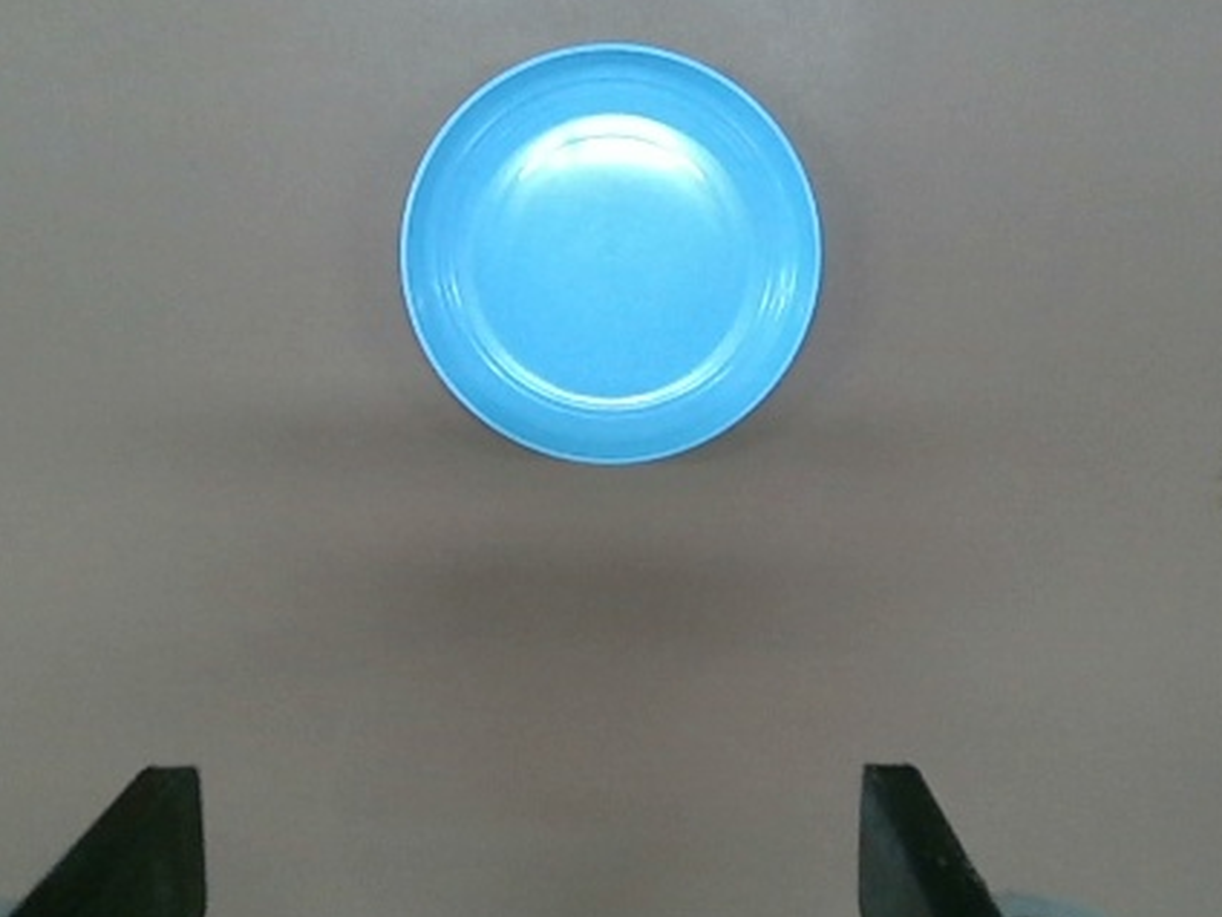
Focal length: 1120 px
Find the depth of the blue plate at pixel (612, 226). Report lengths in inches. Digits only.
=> 21.1
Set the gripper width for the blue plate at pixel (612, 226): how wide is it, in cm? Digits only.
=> 19.6
